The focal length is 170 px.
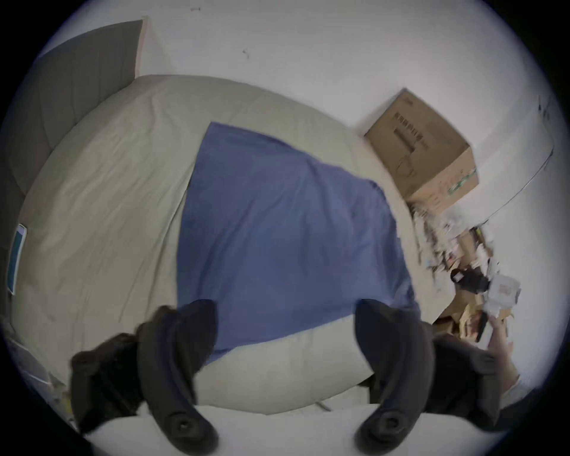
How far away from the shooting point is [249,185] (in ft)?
1.049

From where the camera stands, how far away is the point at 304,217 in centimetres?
34.9

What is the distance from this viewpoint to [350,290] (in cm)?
31.2

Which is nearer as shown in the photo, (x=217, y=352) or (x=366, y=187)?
(x=217, y=352)

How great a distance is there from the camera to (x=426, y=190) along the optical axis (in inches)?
26.37

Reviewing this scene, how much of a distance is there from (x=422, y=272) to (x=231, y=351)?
0.695m

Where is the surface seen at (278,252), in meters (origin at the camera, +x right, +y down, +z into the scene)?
(-0.012, 0.041, 0.285)

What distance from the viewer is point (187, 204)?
0.824ft

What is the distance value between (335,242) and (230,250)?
221 mm

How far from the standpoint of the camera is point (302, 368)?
208 mm

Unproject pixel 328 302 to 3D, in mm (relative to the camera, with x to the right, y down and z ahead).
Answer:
(77, 132, 281)

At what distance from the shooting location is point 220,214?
10.52 inches

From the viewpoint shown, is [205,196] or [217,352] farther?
[205,196]

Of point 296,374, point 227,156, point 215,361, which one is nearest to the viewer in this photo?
point 215,361

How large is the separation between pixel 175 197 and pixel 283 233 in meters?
0.202

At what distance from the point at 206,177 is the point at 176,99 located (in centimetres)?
41.1

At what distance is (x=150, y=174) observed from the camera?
0.241m

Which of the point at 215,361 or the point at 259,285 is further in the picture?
the point at 259,285

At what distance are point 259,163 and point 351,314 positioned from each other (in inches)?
14.87

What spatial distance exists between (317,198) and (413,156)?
0.750m

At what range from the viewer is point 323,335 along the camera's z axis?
253 millimetres

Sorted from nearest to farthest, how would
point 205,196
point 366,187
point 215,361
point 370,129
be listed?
point 215,361, point 205,196, point 366,187, point 370,129

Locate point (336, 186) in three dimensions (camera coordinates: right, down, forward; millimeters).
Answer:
(144, -119, 452)
